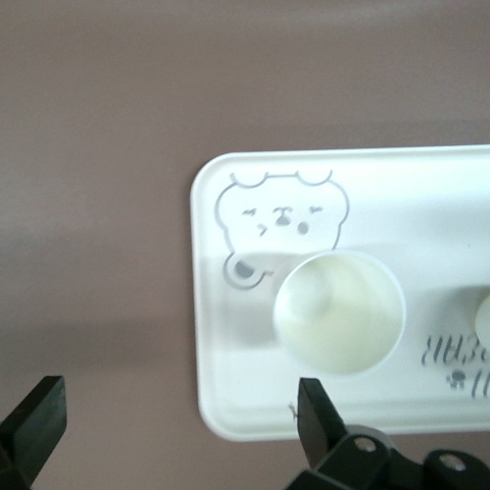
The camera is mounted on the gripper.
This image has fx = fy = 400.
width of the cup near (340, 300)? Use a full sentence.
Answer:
Edge to edge, the cup near (340, 300) spans 9.6 cm.
